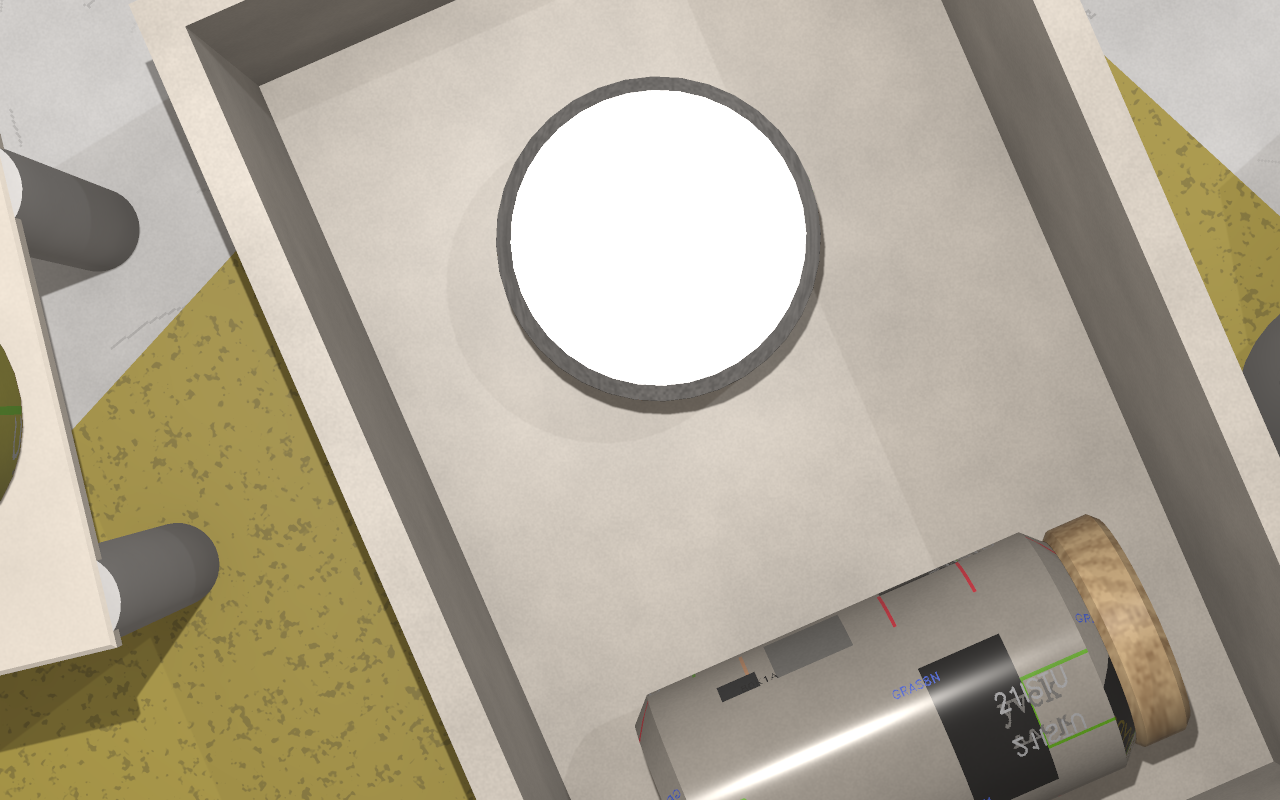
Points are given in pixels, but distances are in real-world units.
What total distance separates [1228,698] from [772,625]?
12.6cm

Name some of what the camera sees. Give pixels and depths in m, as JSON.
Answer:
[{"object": "jar", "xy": [936, 687], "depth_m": 0.656}]

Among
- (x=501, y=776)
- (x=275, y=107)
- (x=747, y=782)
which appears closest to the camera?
(x=501, y=776)

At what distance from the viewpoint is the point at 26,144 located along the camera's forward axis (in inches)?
28.56

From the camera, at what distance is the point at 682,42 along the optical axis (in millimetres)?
720

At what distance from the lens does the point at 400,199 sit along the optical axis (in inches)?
28.36

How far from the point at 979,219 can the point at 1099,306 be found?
2.00 inches

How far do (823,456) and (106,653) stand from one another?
8.03 inches

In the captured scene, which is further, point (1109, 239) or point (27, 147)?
point (27, 147)

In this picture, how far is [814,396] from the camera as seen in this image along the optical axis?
72.0cm

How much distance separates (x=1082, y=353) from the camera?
72.0cm

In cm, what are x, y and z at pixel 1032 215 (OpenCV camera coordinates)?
(10.7, -5.0, 72.0)

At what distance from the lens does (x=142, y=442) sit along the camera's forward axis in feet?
2.37

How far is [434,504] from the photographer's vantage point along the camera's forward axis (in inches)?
27.54

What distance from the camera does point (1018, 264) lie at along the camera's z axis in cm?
72.0

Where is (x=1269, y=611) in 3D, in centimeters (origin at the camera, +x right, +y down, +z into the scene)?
(15.2, 5.1, 63.8)

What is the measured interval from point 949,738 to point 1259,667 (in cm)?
8.9

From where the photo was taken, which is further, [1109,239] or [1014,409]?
[1014,409]
